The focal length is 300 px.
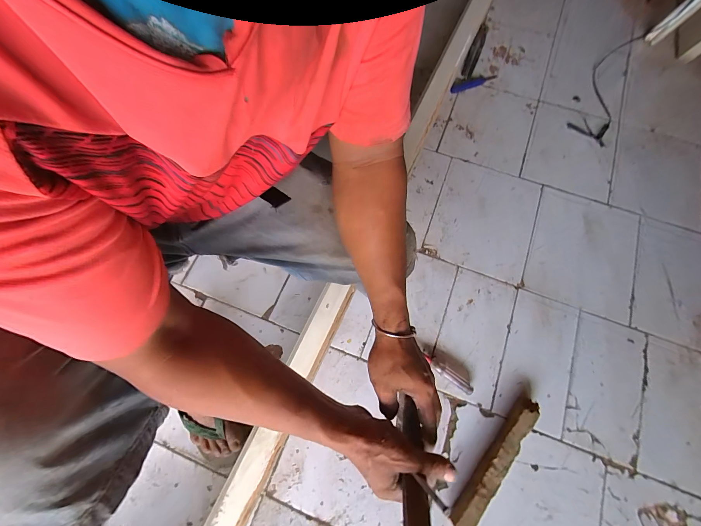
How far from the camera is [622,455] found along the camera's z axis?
0.62 metres

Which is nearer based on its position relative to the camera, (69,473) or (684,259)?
(69,473)

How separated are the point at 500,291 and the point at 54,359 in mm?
789

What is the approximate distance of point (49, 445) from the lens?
0.25 metres

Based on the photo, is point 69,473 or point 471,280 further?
point 471,280

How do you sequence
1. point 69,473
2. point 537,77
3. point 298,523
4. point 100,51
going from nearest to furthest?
point 100,51 < point 69,473 < point 298,523 < point 537,77

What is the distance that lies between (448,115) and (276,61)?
86.6cm

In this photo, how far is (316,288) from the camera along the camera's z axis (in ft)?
2.48

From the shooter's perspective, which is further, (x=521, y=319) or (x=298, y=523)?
(x=521, y=319)

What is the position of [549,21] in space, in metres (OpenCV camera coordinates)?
(0.692, -0.839, 1.050)

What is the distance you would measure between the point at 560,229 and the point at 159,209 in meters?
0.89

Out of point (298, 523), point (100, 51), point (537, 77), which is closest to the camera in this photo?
point (100, 51)

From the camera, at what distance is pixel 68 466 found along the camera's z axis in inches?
10.62

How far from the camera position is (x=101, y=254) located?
0.646ft

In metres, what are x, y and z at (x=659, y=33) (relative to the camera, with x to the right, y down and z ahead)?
(0.981, -0.728, 0.961)

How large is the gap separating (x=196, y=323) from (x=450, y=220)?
67.4 cm

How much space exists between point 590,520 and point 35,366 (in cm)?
91.6

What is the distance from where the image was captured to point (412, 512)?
309mm

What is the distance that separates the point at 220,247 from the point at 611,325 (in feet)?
2.85

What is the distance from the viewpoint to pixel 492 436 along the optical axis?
24.54 inches

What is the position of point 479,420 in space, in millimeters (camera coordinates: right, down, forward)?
(276, 337, 647)

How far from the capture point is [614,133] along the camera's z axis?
0.88 m

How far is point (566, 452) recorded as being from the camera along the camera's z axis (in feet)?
2.08
